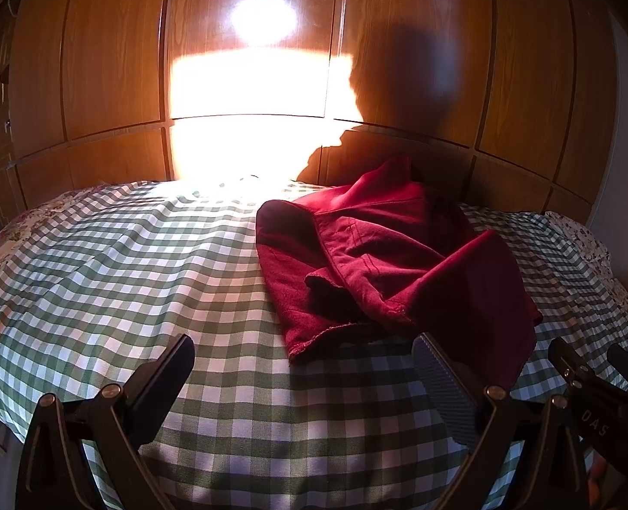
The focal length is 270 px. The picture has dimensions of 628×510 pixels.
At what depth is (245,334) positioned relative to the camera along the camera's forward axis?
230 millimetres

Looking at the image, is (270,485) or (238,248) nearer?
(270,485)

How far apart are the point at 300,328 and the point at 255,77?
54.2 cm

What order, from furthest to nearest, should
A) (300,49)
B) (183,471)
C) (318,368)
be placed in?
1. (300,49)
2. (318,368)
3. (183,471)

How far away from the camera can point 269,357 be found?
212mm

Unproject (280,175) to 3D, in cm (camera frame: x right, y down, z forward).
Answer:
(-8.0, -19.6, 62.6)

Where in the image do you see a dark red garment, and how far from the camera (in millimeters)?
(388,250), 254 millimeters

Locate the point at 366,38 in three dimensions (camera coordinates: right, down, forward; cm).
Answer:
(12.3, -47.6, 43.0)

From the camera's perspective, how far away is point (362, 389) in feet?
0.64

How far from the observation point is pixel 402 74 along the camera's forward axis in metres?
0.48

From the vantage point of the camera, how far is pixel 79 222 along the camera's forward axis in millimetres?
367

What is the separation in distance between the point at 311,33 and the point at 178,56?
0.31m

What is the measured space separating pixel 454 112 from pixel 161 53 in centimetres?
72.0

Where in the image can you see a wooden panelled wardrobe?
[107, 69]

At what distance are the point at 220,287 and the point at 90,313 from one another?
0.16 meters

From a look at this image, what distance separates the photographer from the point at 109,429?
4.2cm

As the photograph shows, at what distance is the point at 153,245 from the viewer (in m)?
0.33

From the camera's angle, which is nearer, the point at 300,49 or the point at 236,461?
the point at 236,461

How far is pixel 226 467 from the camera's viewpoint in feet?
0.43
